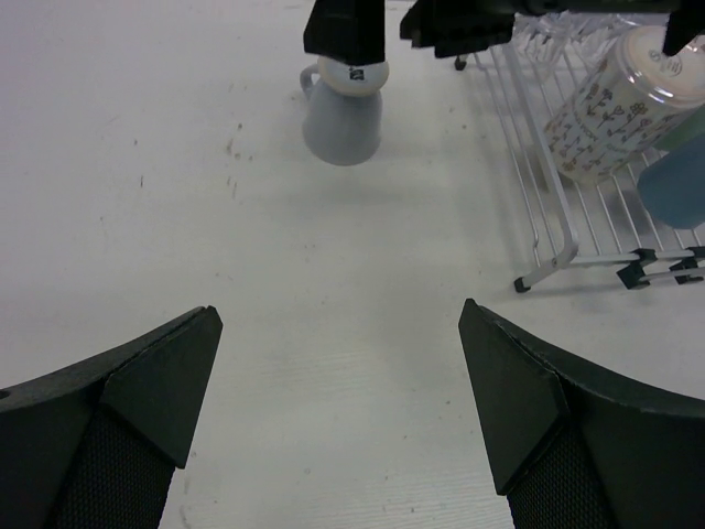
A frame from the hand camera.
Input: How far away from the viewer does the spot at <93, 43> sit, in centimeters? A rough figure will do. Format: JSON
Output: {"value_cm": 48}
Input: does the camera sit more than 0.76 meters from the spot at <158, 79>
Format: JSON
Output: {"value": false}
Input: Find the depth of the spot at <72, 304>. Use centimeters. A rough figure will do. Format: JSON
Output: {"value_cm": 37}
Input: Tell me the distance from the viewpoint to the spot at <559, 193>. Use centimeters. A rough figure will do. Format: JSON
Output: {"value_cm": 37}
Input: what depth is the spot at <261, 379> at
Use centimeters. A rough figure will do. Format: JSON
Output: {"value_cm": 37}
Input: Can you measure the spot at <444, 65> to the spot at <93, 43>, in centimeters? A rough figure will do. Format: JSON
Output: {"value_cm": 41}
